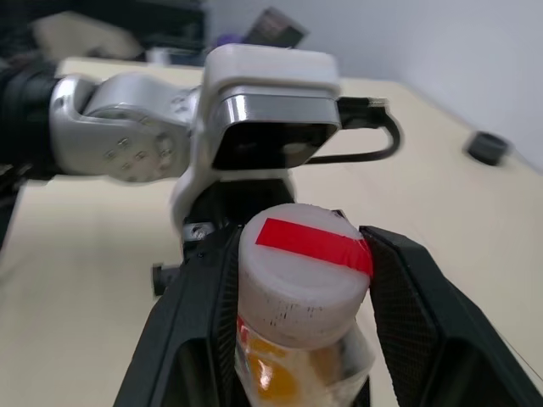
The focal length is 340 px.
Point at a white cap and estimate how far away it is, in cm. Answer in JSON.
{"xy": [300, 300], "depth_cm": 8.1}
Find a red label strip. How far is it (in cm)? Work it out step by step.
Position in the image: (327, 246)
Edge pixels: (262, 228), (372, 259)
Span in pixels = sqrt((372 - 262)**2 + (259 - 228)**2) = 114 px
Physical span ~ 3.1 cm
Depth = focal length * physical span / span in pixels = 340 * 3.1 / 114 = 9.2 cm
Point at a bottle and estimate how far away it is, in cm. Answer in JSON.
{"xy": [304, 354], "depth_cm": 9.6}
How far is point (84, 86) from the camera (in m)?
0.197
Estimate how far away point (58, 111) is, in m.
0.183
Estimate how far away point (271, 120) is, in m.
0.107
